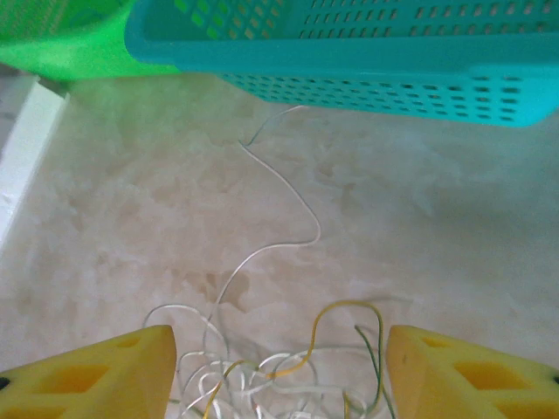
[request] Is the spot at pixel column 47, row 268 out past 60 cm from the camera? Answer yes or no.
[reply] No.
